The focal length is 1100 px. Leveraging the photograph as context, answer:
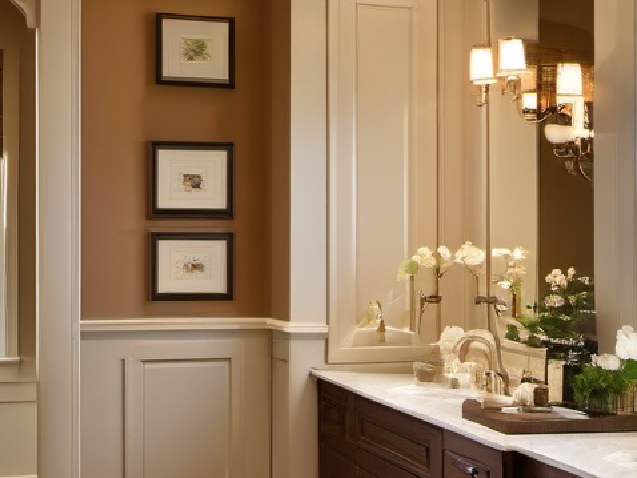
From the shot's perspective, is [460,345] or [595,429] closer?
[595,429]

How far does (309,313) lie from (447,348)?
1.78 feet

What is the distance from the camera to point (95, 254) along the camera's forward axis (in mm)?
4106

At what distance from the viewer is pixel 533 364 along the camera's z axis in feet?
12.4

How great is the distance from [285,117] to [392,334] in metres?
0.92

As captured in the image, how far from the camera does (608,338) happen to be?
330 cm

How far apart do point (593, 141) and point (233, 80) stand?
4.97 feet

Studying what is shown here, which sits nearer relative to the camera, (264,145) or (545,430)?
(545,430)

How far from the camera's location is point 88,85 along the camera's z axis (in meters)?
4.11

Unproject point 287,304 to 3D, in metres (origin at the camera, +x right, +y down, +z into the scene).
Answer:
(-0.12, 0.24, 4.09)

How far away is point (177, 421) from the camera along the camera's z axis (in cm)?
420

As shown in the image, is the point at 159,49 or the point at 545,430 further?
the point at 159,49

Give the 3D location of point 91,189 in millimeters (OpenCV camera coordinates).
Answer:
(-852, -184, 4099)

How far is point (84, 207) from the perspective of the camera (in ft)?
13.4

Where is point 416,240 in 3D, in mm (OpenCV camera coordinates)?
(375, 6, 4235)

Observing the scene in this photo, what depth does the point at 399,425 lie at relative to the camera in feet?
11.2

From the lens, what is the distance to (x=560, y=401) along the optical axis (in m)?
3.24

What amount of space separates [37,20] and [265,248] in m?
1.22

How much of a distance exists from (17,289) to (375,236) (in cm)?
223

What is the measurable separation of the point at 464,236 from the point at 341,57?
83 cm

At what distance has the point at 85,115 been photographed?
13.5 ft
